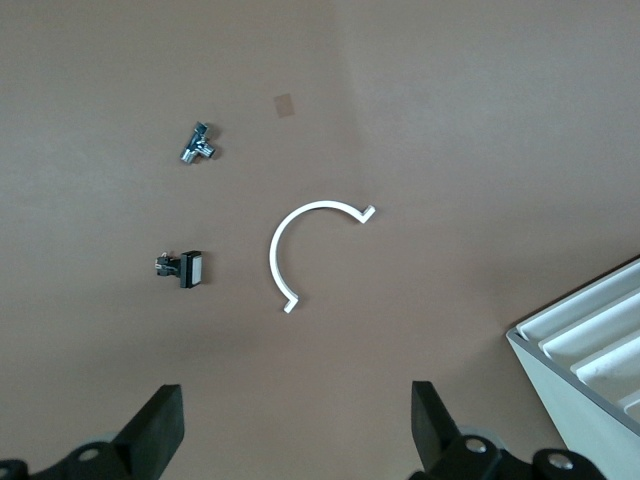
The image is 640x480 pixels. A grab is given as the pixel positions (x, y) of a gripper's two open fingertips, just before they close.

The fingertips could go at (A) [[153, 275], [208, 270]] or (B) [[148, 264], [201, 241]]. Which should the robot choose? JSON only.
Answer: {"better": "A", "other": "slips"}

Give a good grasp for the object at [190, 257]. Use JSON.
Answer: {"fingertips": [[179, 244], [180, 290]]}

